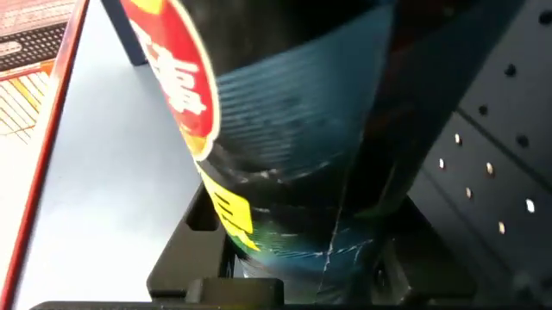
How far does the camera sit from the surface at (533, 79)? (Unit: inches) 5.5 in.
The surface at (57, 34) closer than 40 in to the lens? Yes.
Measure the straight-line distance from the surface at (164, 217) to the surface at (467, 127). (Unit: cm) 22.2 cm.
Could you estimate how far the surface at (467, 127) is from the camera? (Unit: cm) 18.1 cm.
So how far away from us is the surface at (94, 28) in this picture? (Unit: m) 0.430 m.
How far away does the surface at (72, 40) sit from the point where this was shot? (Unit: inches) 15.6 in.
